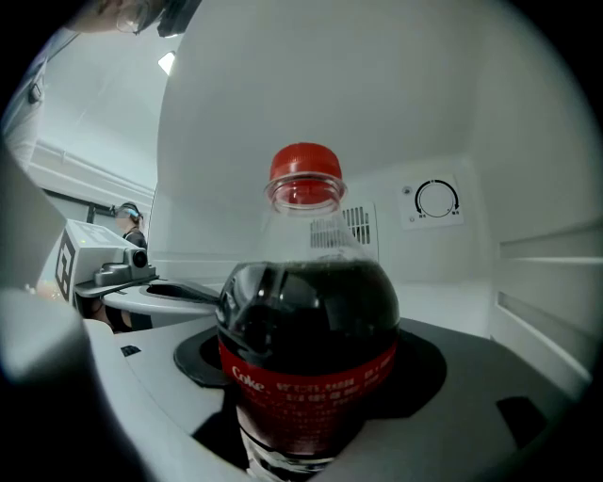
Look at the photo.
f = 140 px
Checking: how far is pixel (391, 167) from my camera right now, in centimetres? about 13.2 centimetres
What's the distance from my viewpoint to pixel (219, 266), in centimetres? about 23.3 centimetres
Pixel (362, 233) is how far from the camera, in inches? about 6.2 inches
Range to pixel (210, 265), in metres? about 0.222 metres
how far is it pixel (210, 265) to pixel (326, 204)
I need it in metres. about 0.226 metres
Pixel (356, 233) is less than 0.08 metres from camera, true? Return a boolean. false
